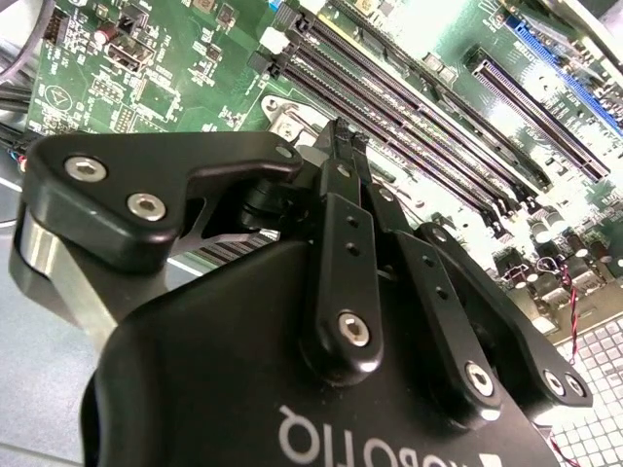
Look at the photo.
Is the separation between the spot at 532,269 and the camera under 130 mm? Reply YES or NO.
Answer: NO
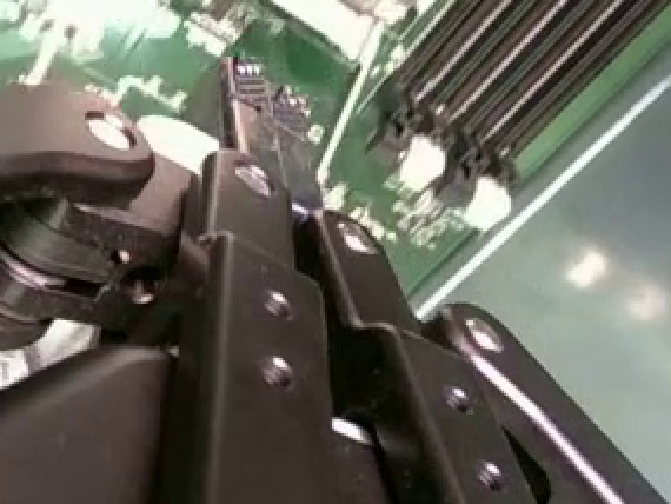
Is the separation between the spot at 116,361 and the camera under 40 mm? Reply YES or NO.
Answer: NO
